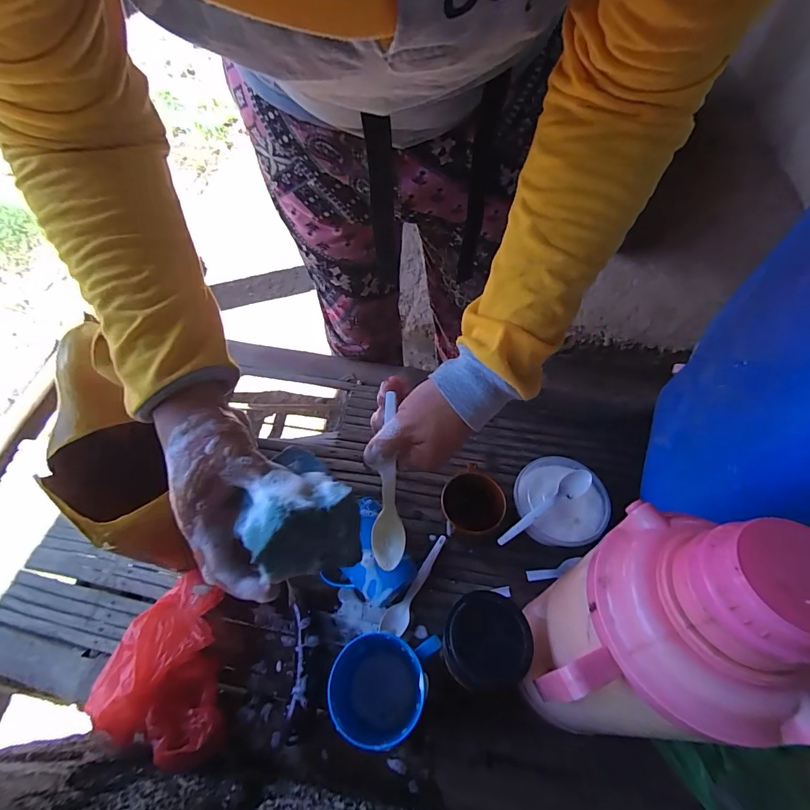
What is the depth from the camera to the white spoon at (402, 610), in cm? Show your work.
Edge pixels: (440, 535), (391, 634)
Actual span across the view ≈ 14.3 cm
Span in the image = √((440 − 391)² + (634 − 535)²) = 110 px
Focal length ≈ 400 px
Depth = focal length × actual span / span in the image = 400 × 14.3 / 110 = 52.0 cm
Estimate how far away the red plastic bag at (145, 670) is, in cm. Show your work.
Edge pixels: (183, 574), (182, 769)
Actual span across the view ≈ 21.9 cm
Span in the image = √((183 − 182)² + (769 − 574)²) = 195 px
Depth = focal length × actual span / span in the image = 400 × 21.9 / 195 = 44.9 cm
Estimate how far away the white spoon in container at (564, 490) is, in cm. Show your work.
Edge pixels: (497, 539), (592, 478)
Actual span across the view ≈ 14.3 cm
Span in the image = √((592 − 497)² + (539 − 478)²) = 113 px
Depth = focal length × actual span / span in the image = 400 × 14.3 / 113 = 50.6 cm
